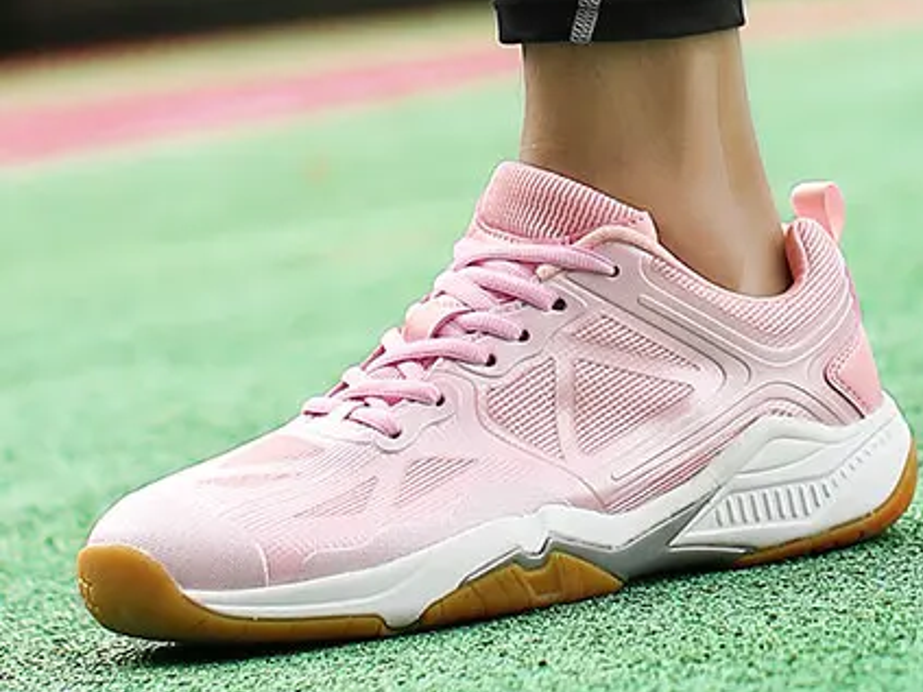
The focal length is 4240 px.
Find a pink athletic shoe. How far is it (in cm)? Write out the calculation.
Location: (531, 439)
Edges: (79, 583), (865, 341)
Apparent size = √((865 - 79)² + (583 - 341)²) = 822 px
Real size ≈ 26.1 cm
Distance from the camera = focal length · real size / apparent size = 4240 · 26.1 / 822 = 134.6 cm
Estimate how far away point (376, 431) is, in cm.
133.1
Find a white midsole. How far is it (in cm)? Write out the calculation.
Location: (718, 522)
Edges: (195, 601), (908, 450)
Apparent size = √((908 - 195)² + (601 - 450)²) = 729 px
Real size ≈ 23.3 cm
Distance from the camera = focal length · real size / apparent size = 4240 · 23.3 / 729 = 135.5 cm
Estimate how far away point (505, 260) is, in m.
1.358
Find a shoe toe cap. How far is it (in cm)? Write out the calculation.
Location: (184, 540)
Edges: (110, 509), (267, 575)
Apparent size = √((267 - 110)² + (575 - 509)²) = 170 px
Real size ≈ 5.2 cm
Distance from the camera = focal length · real size / apparent size = 4240 · 5.2 / 170 = 129.7 cm
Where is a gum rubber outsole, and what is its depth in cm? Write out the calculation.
Location: (478, 599)
Edges: (99, 618), (910, 500)
Apparent size = √((910 - 99)² + (618 - 500)²) = 820 px
Real size ≈ 24.9 cm
Distance from the camera = focal length · real size / apparent size = 4240 · 24.9 / 820 = 128.8 cm
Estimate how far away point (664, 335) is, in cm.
136.1
